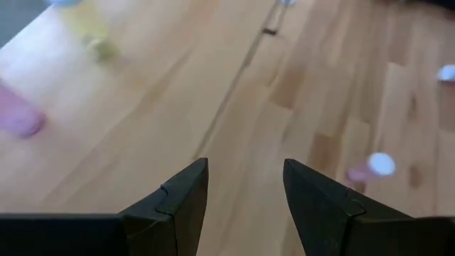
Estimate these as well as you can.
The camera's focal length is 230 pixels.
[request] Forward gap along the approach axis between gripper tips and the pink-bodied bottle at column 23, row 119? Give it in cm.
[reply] About 5.2 centimetres
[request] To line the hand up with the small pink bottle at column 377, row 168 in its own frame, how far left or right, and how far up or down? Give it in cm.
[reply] Right 16.0 centimetres, down 7.6 centimetres
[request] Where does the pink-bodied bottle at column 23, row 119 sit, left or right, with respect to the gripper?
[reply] Left
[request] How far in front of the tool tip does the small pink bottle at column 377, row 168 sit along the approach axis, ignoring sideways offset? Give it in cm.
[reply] About 13.7 centimetres
